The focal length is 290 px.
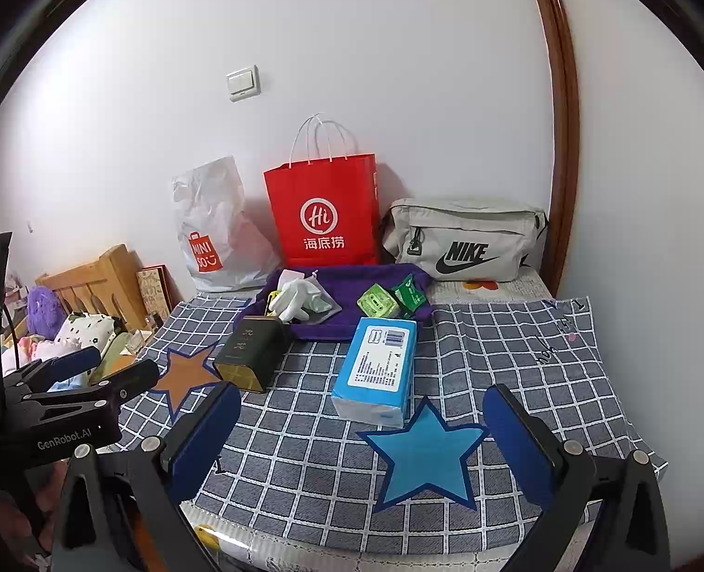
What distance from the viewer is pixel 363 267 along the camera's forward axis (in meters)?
0.641

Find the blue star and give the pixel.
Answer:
(424, 455)

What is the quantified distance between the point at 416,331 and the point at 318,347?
0.564ft

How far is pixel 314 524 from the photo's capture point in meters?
0.230

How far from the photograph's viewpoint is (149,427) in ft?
1.127

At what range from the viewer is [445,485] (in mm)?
251

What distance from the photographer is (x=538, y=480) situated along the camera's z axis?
57 mm

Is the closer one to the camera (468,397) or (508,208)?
(468,397)

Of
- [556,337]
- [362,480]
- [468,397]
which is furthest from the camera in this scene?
[556,337]

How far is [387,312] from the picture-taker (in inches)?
19.58

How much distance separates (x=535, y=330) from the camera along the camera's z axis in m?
0.447

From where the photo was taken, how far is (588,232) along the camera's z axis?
50.7 cm

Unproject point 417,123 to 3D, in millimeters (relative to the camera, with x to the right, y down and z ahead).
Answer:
(150, -387, 586)

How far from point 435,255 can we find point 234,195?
460mm

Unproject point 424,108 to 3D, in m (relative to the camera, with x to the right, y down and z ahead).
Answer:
(0.166, -0.421, 0.563)

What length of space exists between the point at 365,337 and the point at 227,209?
1.346ft

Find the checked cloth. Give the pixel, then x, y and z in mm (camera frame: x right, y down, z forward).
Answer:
(310, 455), at (-54, 211, 310)

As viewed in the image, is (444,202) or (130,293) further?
(130,293)

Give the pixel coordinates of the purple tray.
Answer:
[352,328]

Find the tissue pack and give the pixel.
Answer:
(377, 369)

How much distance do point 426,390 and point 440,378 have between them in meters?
0.031
